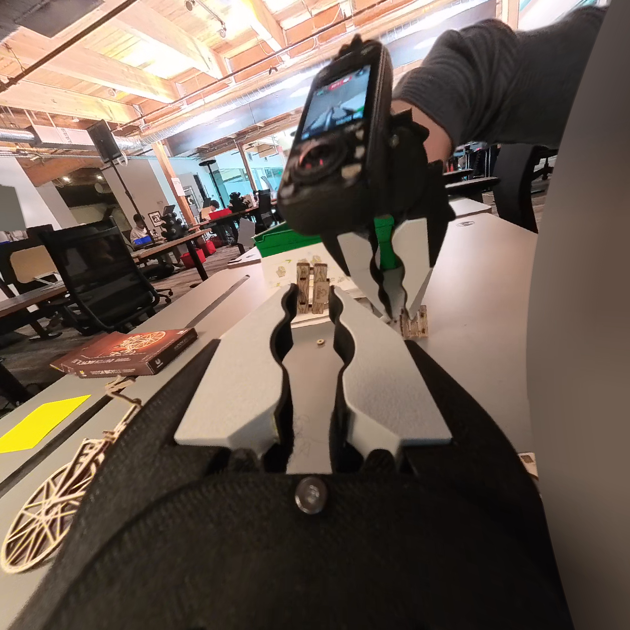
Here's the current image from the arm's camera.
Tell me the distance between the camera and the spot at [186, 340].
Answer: About 0.401 meters.
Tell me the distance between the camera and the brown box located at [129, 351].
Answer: About 0.390 meters.
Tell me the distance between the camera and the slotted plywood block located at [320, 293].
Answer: About 0.139 meters.
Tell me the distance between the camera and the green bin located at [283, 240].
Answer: About 0.511 meters.
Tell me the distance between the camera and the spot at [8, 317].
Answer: About 1.616 meters.
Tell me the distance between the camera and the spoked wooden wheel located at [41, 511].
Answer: About 0.189 meters.
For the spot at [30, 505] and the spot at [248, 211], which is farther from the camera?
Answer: The spot at [248, 211].
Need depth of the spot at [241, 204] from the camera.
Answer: About 4.448 meters.
